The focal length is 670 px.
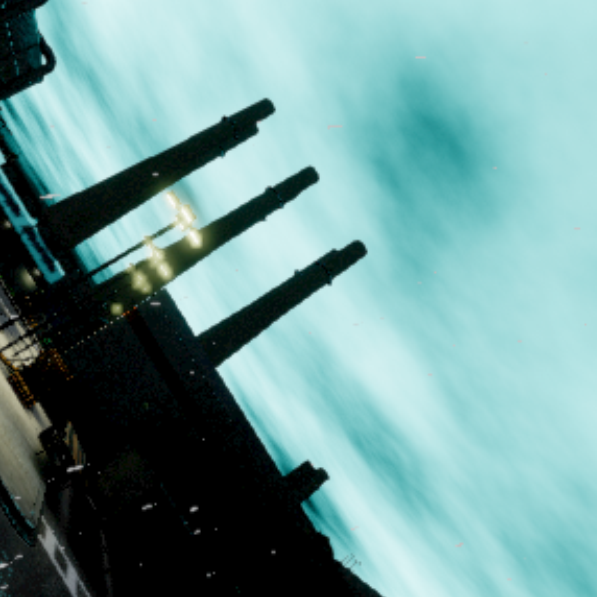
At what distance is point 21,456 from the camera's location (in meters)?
26.3

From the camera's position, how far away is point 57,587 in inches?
833

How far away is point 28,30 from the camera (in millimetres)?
55308

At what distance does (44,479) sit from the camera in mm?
28546

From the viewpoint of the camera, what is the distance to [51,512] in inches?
1086
